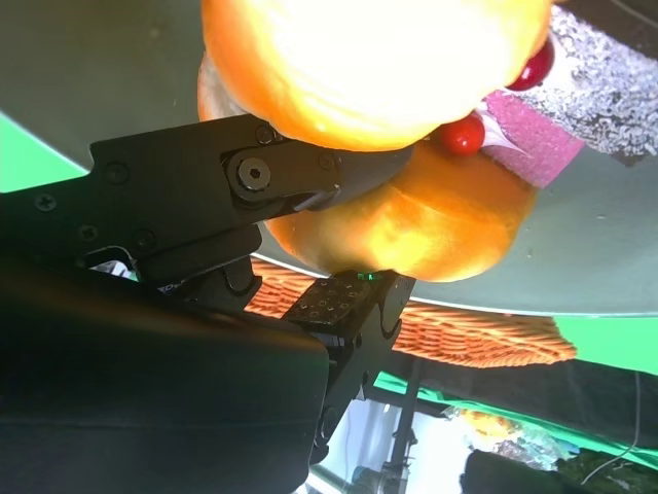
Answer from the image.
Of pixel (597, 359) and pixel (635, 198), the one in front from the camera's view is pixel (635, 198).
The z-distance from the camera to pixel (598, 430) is 81 centimeters.
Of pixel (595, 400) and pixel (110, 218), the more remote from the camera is pixel (595, 400).
